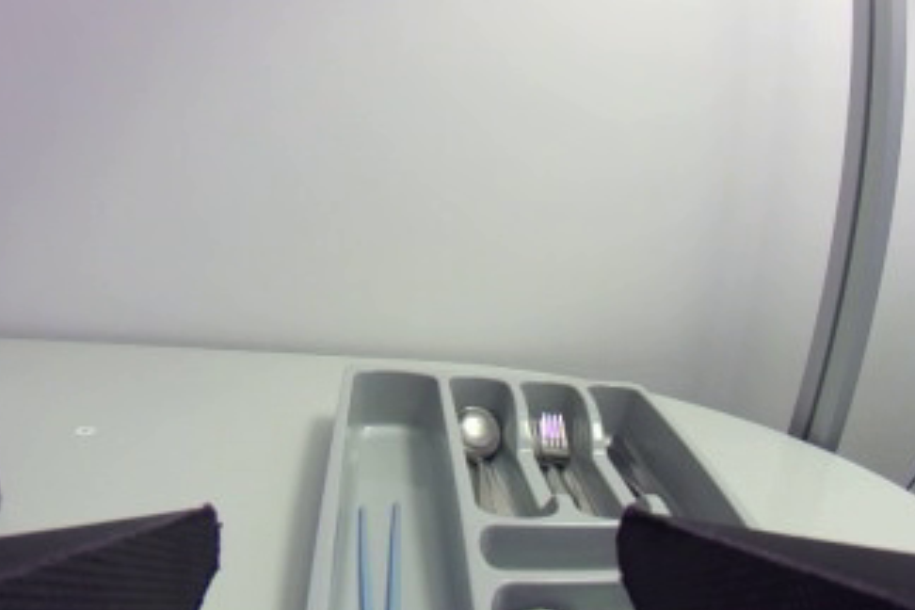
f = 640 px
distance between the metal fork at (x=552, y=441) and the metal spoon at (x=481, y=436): 0.066 metres
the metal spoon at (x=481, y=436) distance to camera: 0.558 metres
